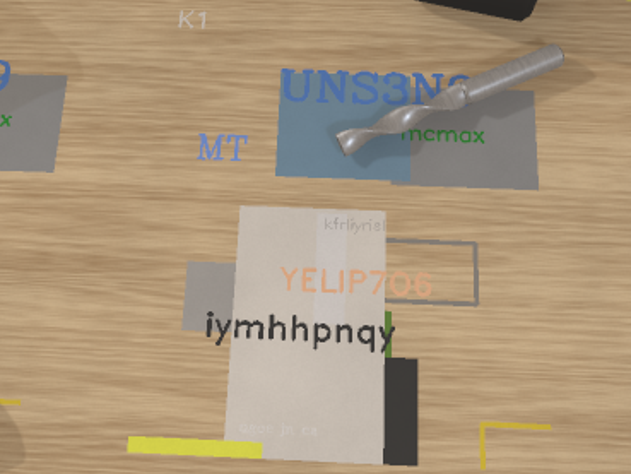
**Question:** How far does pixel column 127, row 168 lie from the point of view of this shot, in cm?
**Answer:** Approximately 31.6 centimeters

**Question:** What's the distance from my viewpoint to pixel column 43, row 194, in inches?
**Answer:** Approximately 12.3 inches

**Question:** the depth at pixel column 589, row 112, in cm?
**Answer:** Approximately 32.4 centimeters

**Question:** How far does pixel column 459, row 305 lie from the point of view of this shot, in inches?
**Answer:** Approximately 11.9 inches

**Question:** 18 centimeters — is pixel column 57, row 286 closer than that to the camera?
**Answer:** No

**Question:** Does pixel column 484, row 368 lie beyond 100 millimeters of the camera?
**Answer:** Yes

